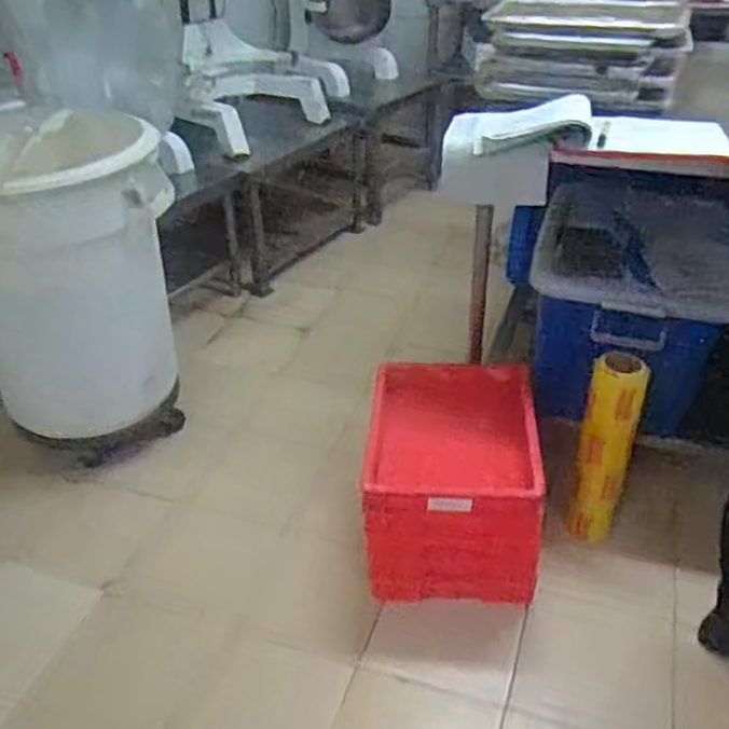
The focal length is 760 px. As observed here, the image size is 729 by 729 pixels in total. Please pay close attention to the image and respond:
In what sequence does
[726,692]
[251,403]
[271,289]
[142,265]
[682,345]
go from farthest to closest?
[271,289] → [251,403] → [142,265] → [682,345] → [726,692]

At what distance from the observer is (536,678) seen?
4.951 feet

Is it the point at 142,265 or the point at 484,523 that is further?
the point at 142,265

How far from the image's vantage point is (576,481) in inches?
66.34

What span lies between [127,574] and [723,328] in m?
1.43

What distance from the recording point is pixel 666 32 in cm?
166.0

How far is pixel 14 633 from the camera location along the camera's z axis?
1529mm

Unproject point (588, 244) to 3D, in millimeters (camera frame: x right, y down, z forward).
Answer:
(516, -277, 1745)

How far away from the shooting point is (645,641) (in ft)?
5.14

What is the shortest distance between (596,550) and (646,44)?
3.698 feet

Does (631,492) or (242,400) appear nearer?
(631,492)

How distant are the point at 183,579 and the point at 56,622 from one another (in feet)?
0.91

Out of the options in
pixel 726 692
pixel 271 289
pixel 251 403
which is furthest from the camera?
pixel 271 289

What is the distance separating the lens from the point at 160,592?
169.3 cm

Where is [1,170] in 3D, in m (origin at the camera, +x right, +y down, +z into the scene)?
(-0.779, -0.416, 1.625)

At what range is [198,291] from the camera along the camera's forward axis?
2702 mm

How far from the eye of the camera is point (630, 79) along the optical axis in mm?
1701

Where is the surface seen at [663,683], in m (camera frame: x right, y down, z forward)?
(0.592, 0.630, 1.497)

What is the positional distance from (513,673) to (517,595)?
0.15m

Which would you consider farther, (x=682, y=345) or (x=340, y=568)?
(x=340, y=568)

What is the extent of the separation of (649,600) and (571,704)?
12.23 inches

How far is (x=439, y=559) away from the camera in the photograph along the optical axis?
159.2cm

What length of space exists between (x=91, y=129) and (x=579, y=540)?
1512 millimetres
